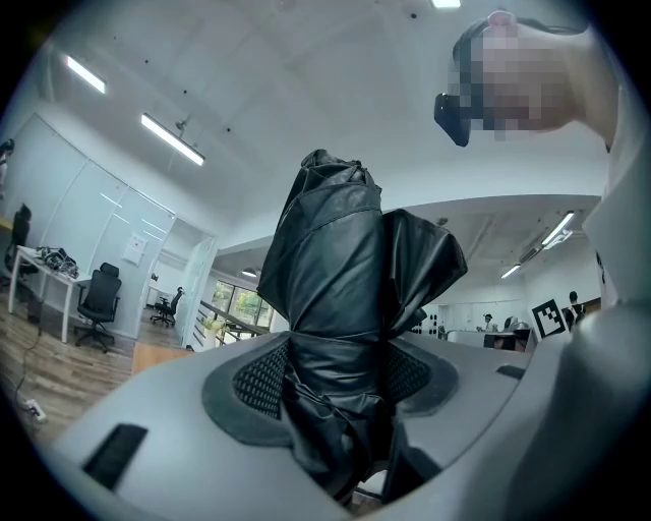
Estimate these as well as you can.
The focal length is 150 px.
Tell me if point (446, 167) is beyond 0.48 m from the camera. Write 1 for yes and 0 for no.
1

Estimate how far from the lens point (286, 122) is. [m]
Around 1.25 m.

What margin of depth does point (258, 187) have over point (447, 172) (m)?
Around 1.32 m.

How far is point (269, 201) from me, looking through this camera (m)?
Around 1.75 m.

